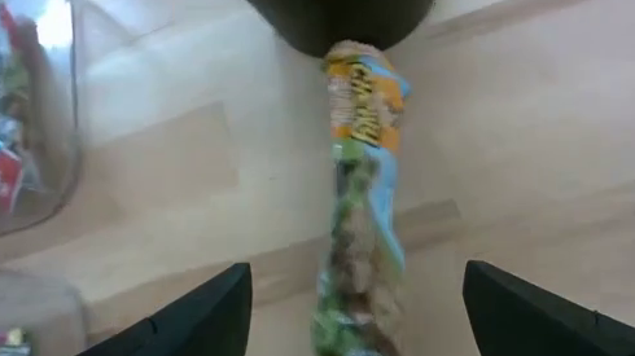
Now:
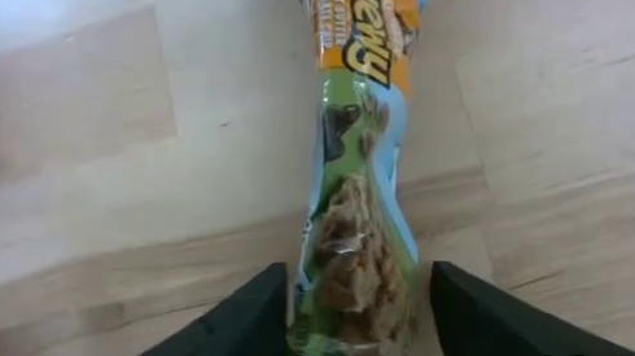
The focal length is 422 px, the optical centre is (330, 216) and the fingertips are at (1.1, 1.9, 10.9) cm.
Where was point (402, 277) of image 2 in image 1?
[391, 269]
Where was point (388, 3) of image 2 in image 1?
[378, 94]
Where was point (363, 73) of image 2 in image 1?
[361, 139]
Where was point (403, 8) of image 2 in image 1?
[389, 97]
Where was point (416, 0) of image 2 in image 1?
[400, 92]
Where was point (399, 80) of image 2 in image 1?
[389, 143]
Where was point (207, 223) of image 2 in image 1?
[260, 246]
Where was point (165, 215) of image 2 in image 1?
[229, 242]
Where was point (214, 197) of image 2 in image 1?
[264, 228]
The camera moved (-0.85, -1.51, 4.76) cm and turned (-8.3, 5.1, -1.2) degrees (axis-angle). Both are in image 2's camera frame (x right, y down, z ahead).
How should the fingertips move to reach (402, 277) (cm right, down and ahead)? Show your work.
In image 1: (391, 269)
Lens distortion: small
With the camera's turn undone = (391, 269) rotated by (8.3, -5.1, 1.2) degrees = (352, 208)
Parallax in y = 208 − 277 = -69 px
Pixels from centre = 208 − 216 = -8 px
Depth = (focal length × move down − pixels from centre × move ahead) ÷ parallax = (422 × (-1.51) − (-8) × 4.76) ÷ (-69) = (-637.22 − (-38.08)) ÷ (-69) = -599.14 ÷ (-69) = 8.7 cm
Right of the camera = (x − centre x) × depth ÷ focal length = (402 − 330) × 8.7 ÷ 422 = 1.5 cm
Down from the camera = (y − centre y) × depth ÷ focal length = (277 − 216) × 8.7 ÷ 422 = 1.3 cm
From the fingertips = (right, down, depth) − fingertips = (1.5, 1.3, 8.7) − (1.1, 1.9, 10.9) = (0.4, -0.6, -2.2) cm
Between the fingers? maybe
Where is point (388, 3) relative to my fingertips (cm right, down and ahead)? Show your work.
In image 1: (378, 94)
Lens distortion: small
With the camera's turn undone = (378, 94) rotated by (8.3, -5.1, 1.2) degrees = (345, 26)
Parallax in x = 345 − 388 = -43 px
Pixels from centre = 345 − 330 = 15 px
Depth = (focal length × move right − pixels from centre × move ahead) ÷ parallax = (422 × (-0.85) − 15 × 4.76) ÷ (-43) = (-358.7 − 71.4) ÷ (-43) = -430.1 ÷ (-43) = 10.0 cm
Right of the camera = (x − centre x) × depth ÷ focal length = (388 − 330) × 10.0 ÷ 422 = 1.4 cm
Down from the camera = (y − centre y) × depth ÷ focal length = (3 − 216) × 10.0 ÷ 422 = -5.0 cm
From the fingertips = (right, down, depth) − fingertips = (1.4, -5.0, 10.0) − (1.1, 1.9, 10.9) = (0.3, -6.9, -0.9) cm
Between the fingers? no
